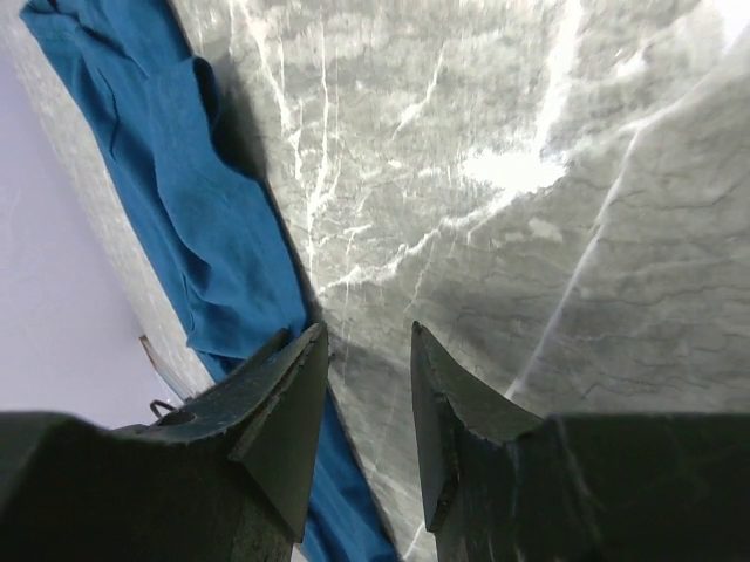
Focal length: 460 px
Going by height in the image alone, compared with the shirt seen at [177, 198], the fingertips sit lower.
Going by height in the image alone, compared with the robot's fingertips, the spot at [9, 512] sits lower.
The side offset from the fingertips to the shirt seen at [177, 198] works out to 0.097m left.
